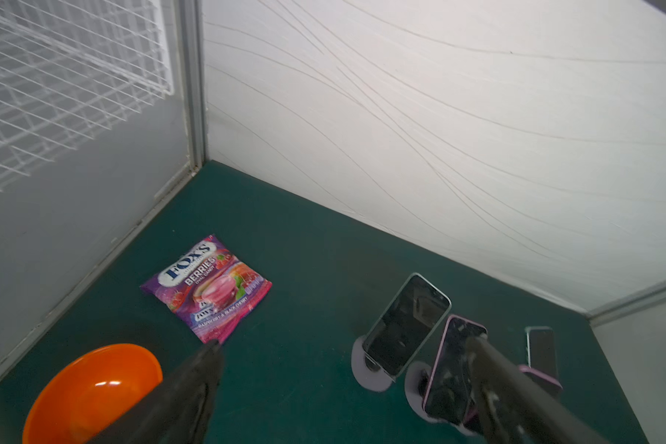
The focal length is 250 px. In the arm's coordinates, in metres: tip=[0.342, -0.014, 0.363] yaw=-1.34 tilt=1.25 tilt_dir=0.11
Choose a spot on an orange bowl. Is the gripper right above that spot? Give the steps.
Orange bowl: at (100, 386)
Going straight down, the gripper lands at: (251, 440)
Offset right in the image: about -0.189 m
Offset up in the image: about 0.042 m
Image right, in the arm's axes = (cos(yaw), sin(yaw)) = (cos(-1.34), sin(-1.34)) = (0.229, -0.973)
Image up, in the arm's axes = (-sin(yaw), cos(yaw)) = (0.973, 0.229)
Move = offset right * image right + offset up * image up = -0.189 * (0.229, -0.973) + 0.042 * (0.973, 0.229) = (-0.002, 0.194) m
Goal = tip + move = (0.342, -0.014) + (-0.002, 0.194) = (0.340, 0.180) m
Length of the move = sqrt((-0.002)^2 + 0.194^2) = 0.194 m
Lined up (within 0.02 m)? 0.194 >= 0.02, so no
